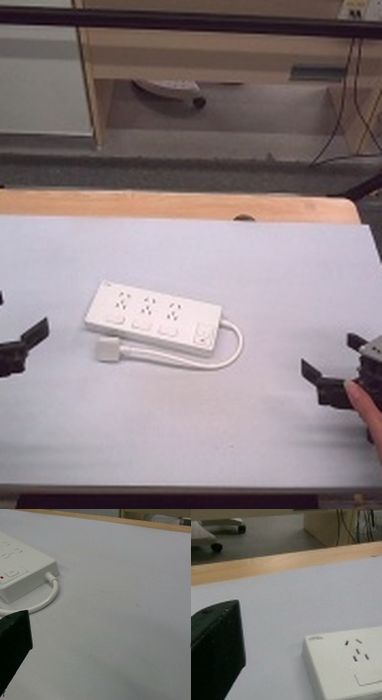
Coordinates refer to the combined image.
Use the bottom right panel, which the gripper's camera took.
Report the depth value at pixel (x=260, y=608). -> Roughly 15.6 inches.
i need the depth for pixel (x=337, y=526) -> About 69.3 inches from the camera.
camera distance: pixel (x=360, y=640) less than pixel (x=366, y=563)? -> yes
What distance separates pixel (x=323, y=641) from the camera? -> Its depth is about 12.2 inches.
For the log: distance between pixel (x=366, y=563) and pixel (x=311, y=638)? -> Looks like 10.1 inches.
How far off is pixel (x=323, y=641) from pixel (x=260, y=608)? -> Somewhere around 4.6 inches.
What's the range from the camera to pixel (x=311, y=638)? -> 12.3 inches or so.
